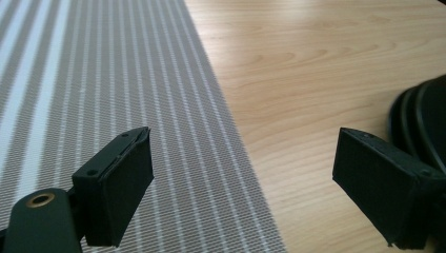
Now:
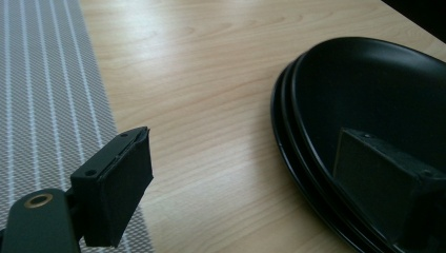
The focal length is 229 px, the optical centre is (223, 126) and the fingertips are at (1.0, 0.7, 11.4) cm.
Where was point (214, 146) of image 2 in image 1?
[327, 166]
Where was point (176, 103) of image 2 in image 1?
[288, 124]
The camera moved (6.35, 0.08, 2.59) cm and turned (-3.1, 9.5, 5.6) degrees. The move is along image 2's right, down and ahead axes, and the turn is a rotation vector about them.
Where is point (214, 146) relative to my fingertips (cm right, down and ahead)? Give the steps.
Match in image 1: (327, 166)
Lens distortion: small
Corrected for the turn = (327, 166) rotated by (3.1, -9.5, -5.6) degrees = (286, 144)
Disparity in x = 286 - 214 = 72 px
Pixels from centre = 286 - 223 = 63 px
Depth = (focal length * move right - pixels from centre * move ahead) / disparity = (229 * 6.35 - 63 * 2.59) / 72 = (1454.15 - 163.17) / 72 = 1290.98 / 72 = 17.9 cm
Right of the camera = (x - centre x) * depth / focal length = (214 - 223) * 17.9 / 229 = -0.7 cm
Down from the camera = (y - centre y) * depth / focal length = (146 - 126) * 17.9 / 229 = 1.6 cm
From the fingertips = (right, down, depth) - fingertips = (-0.7, 1.6, 17.9) - (1.0, 0.7, 11.4) = (-1.7, 0.9, 6.5) cm
Would the fingertips close on that exact spot? no
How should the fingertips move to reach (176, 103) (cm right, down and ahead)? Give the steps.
Match in image 1: (288, 124)
Lens distortion: small
Corrected for the turn = (288, 124) rotated by (3.1, -9.5, -5.6) degrees = (248, 108)
Disparity in x = 248 - 176 = 72 px
Pixels from centre = 248 - 223 = 25 px
Depth = (focal length * move right - pixels from centre * move ahead) / disparity = (229 * 6.35 - 25 * 2.59) / 72 = (1454.15 - 64.75) / 72 = 1389.4 / 72 = 19.3 cm
Right of the camera = (x - centre x) * depth / focal length = (176 - 223) * 19.3 / 229 = -4.0 cm
Down from the camera = (y - centre y) * depth / focal length = (103 - 126) * 19.3 / 229 = -1.9 cm
From the fingertips = (right, down, depth) - fingertips = (-4.0, -1.9, 19.3) - (1.0, 0.7, 11.4) = (-5.0, -2.6, 7.9) cm
Would the fingertips close on that exact spot? no
